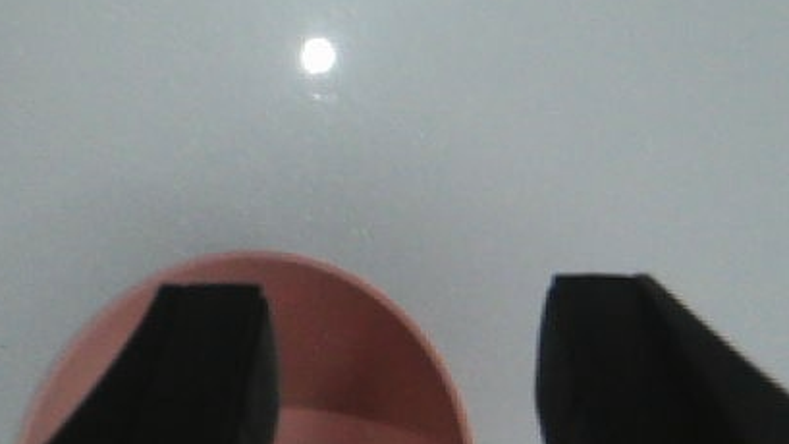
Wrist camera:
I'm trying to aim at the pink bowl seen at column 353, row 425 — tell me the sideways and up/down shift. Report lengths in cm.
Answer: 1.4 to the left / 14.0 down
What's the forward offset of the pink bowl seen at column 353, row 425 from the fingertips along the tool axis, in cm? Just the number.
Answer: 15.5
